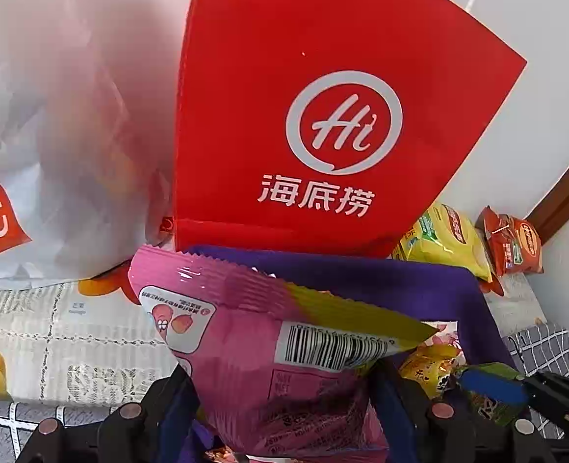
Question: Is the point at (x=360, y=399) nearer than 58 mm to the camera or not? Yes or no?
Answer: no

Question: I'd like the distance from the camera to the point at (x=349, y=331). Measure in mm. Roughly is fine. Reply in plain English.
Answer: 81 mm from the camera.

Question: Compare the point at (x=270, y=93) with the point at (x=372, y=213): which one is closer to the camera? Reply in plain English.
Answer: The point at (x=270, y=93) is closer.

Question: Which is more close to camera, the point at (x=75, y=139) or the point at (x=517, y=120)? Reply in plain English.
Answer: The closer one is the point at (x=75, y=139).

